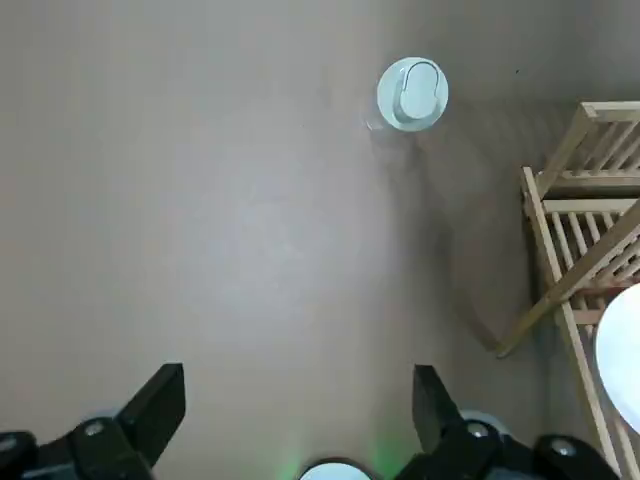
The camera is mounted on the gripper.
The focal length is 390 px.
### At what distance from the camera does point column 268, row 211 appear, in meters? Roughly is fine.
About 0.58 m

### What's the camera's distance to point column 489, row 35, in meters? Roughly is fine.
About 0.51 m

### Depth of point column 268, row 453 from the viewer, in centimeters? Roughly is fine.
About 70 cm

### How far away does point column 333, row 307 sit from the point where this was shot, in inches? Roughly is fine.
About 25 in

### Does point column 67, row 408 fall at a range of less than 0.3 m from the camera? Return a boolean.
False

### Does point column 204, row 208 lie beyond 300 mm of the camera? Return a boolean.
True

